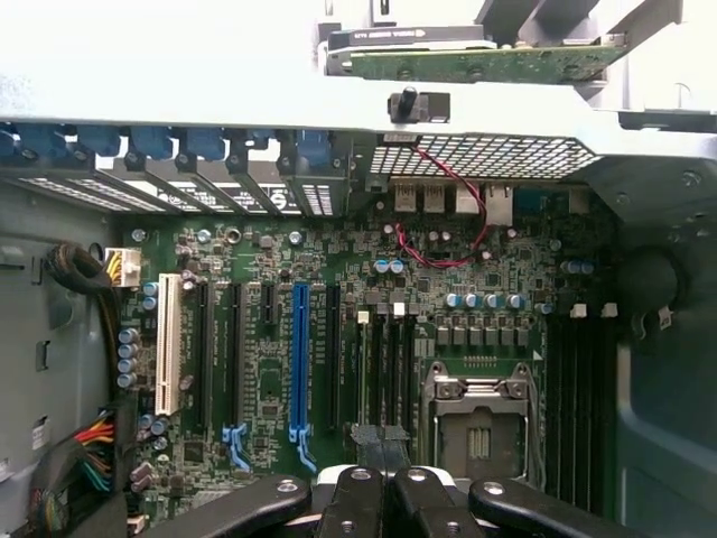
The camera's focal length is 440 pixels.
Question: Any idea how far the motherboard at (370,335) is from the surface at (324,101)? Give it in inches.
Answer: 6.9 in

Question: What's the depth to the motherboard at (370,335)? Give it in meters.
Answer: 0.285 m

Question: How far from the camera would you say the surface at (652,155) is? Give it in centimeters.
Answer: 15.8 cm

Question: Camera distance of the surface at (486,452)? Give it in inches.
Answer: 11.2 in

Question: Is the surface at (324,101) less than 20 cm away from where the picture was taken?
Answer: yes

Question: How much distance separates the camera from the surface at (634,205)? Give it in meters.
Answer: 0.226 m

